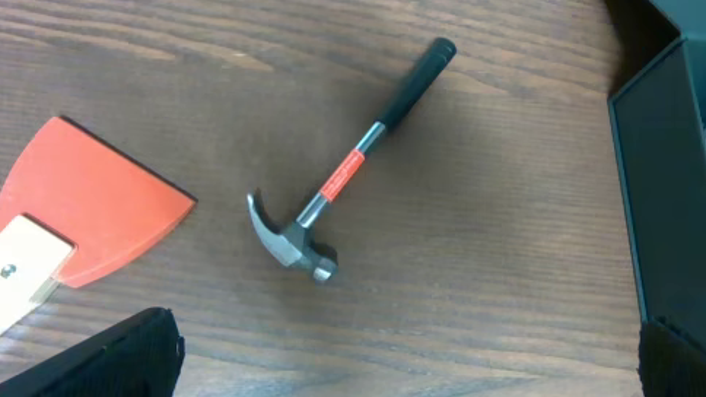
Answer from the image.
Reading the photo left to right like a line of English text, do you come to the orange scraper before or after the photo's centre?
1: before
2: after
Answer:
1: before
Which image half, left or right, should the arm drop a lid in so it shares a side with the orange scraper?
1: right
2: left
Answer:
2: left
